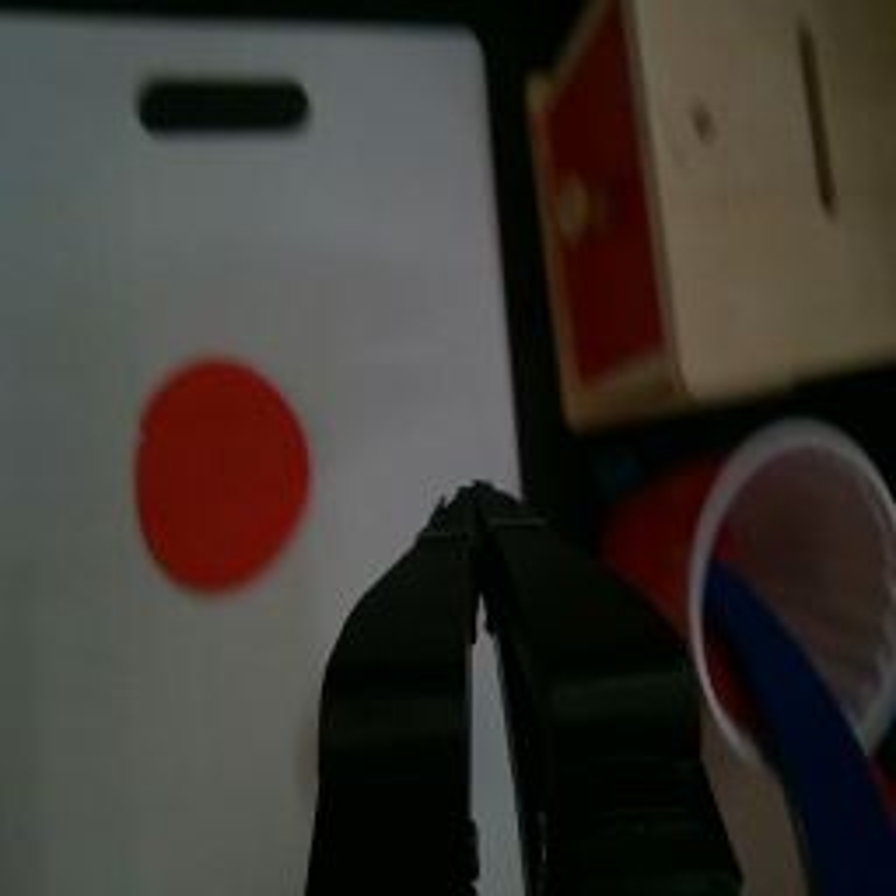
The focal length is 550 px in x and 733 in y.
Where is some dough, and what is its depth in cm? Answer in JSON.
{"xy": [222, 474], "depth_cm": 26.0}
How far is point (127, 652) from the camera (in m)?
0.249
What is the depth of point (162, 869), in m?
0.248
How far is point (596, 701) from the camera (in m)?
0.070
